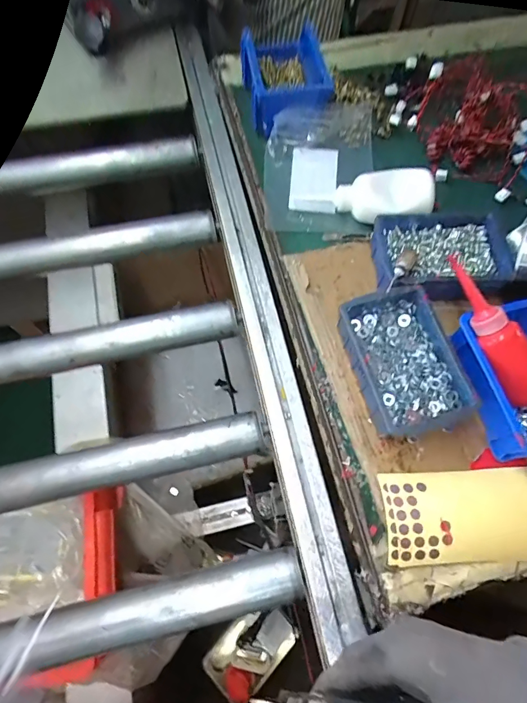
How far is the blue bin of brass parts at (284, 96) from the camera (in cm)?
58.4
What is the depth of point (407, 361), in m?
0.389
